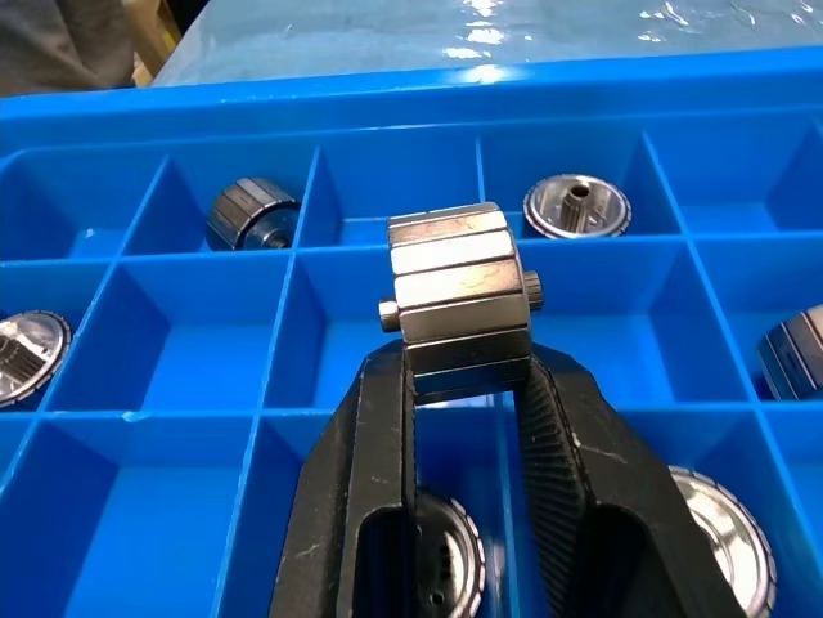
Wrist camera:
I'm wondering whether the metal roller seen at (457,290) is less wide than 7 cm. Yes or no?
Yes
